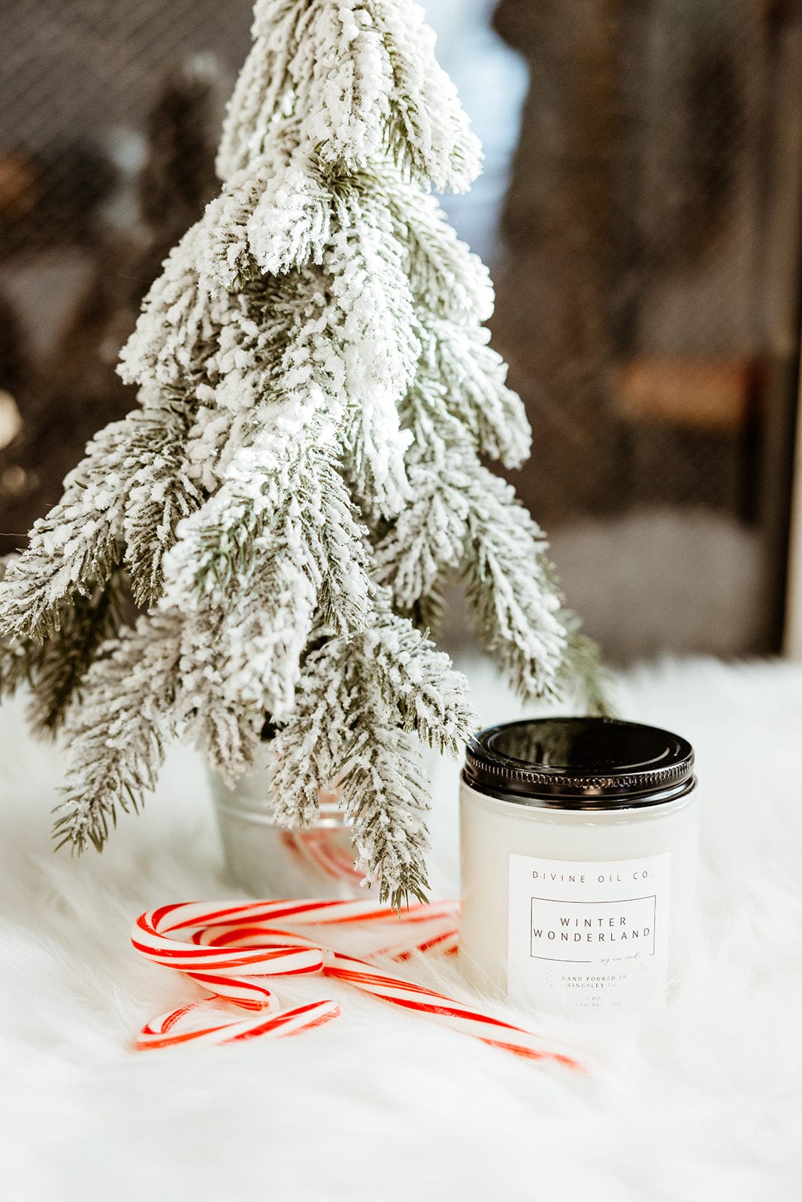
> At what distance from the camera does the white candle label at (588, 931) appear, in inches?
about 19.0 inches
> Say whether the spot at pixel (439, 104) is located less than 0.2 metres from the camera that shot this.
nope
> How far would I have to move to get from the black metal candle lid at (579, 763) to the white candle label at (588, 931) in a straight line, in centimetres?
about 5.1 centimetres
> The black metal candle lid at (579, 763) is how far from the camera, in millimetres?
about 496 millimetres
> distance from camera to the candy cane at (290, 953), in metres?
about 0.515 metres
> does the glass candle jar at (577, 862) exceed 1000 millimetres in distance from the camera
nope
